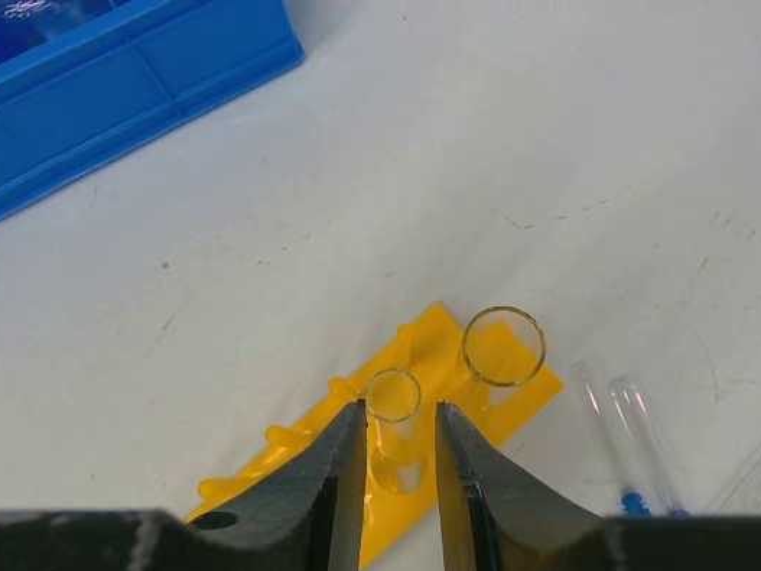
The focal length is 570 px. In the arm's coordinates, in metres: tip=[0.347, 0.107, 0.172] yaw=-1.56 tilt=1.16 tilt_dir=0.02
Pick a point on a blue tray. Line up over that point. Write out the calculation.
Blue tray: pixel (29, 116)
Spot straight below the gripper: (399, 415)
Offset right in the image ≈ -0.198 m
Offset up in the image ≈ 0.173 m
Image right, in the arm's axes = (cos(yaw), sin(yaw)) = (cos(-1.56), sin(-1.56)) = (0.011, -1.000)
Image up, in the arm's axes = (-sin(yaw), cos(yaw)) = (1.000, 0.011)
Move = offset right × image right + offset up × image up = -0.198 × (0.011, -1.000) + 0.173 × (1.000, 0.011) = (0.171, 0.200) m
Target = tip + move = (0.347, 0.107) + (0.171, 0.200) = (0.518, 0.307) m
Length of the move = √(0.171² + 0.200²) = 0.263 m
Lined up before moving (within 0.02 m)? 0.263 ≥ 0.02, so no
